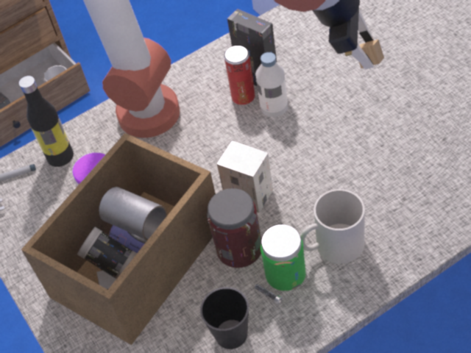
Input: whether the jar at column 283, row 257 is farther from the viewer than the bottle at column 271, row 87
Output: nope
Input: whether the spot at pixel column 193, row 321 is farther from the viewer than the spot at pixel column 175, row 144
Output: nope
Input: whether the spot at pixel column 23, row 135 is farther from the viewer than the mug at column 338, row 216
Output: yep
Input: whether the spot at pixel column 116, row 243 is farther from the viewer than the spot at pixel column 167, row 119
Output: nope
Input: What is the distance between the camera and the spot at pixel column 56, row 148 in m?
Output: Around 1.7 m.
Input: More than 0.9 m between the camera and the spot at pixel column 358, row 214?
Output: yep
